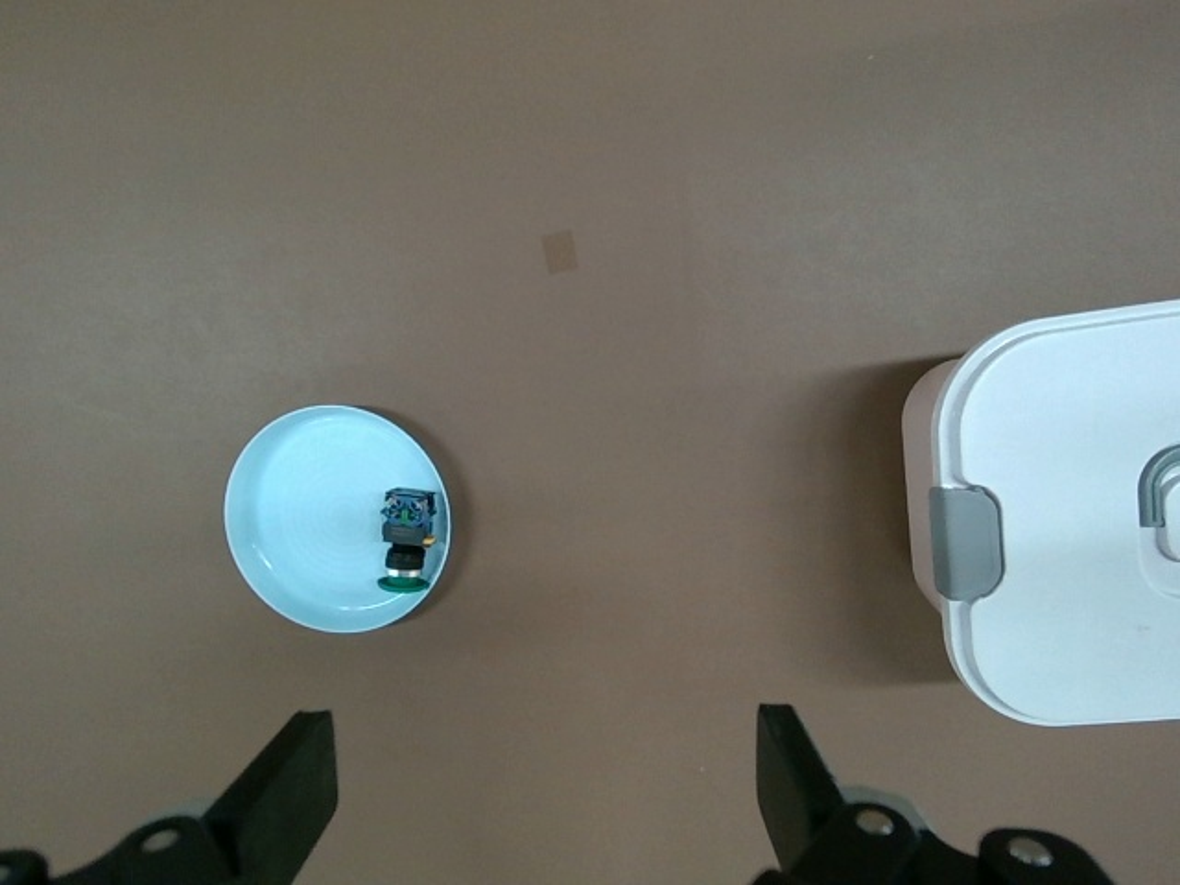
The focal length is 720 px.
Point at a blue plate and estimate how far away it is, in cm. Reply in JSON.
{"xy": [306, 506], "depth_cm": 58.3}
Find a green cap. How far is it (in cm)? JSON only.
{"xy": [402, 585], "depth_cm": 55.0}
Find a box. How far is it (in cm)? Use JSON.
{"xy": [1070, 515], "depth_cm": 39.1}
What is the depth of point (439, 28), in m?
0.531
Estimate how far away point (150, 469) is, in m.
0.591
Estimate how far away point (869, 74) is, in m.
0.513
